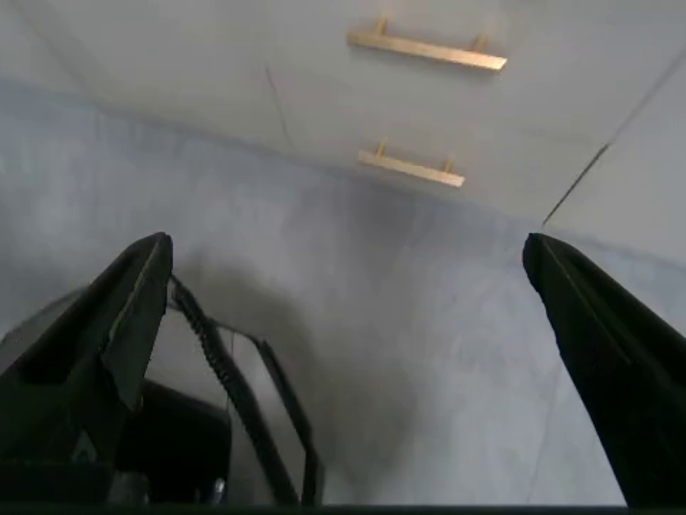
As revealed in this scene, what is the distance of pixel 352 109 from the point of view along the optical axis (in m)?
0.590

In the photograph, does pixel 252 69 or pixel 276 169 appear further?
pixel 276 169

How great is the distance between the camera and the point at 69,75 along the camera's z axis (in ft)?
2.594

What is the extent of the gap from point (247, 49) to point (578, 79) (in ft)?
1.176

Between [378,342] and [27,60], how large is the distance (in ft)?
2.593

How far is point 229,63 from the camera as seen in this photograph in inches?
23.32

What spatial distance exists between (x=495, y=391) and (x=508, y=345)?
75 mm

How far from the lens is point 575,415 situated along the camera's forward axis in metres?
0.711

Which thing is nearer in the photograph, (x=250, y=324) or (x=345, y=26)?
(x=345, y=26)

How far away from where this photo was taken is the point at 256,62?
57.0 centimetres

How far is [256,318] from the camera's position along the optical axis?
81.1cm

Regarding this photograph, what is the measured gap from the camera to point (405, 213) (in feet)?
2.776

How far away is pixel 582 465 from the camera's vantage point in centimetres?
68.7

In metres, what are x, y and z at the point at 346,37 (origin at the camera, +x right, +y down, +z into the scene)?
(0.004, -0.221, 0.470)

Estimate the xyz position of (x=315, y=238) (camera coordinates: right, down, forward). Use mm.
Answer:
(-50, -34, 849)

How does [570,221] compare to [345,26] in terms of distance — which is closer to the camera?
[345,26]

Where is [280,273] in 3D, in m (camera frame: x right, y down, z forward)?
(-0.110, 0.030, 0.833)

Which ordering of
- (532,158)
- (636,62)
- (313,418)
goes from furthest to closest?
(313,418), (532,158), (636,62)

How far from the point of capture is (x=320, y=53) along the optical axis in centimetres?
51.6

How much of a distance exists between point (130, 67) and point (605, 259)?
2.670 feet

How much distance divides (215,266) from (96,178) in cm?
34.7

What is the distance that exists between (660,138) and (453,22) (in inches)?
9.20

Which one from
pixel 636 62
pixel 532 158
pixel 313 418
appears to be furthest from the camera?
pixel 313 418
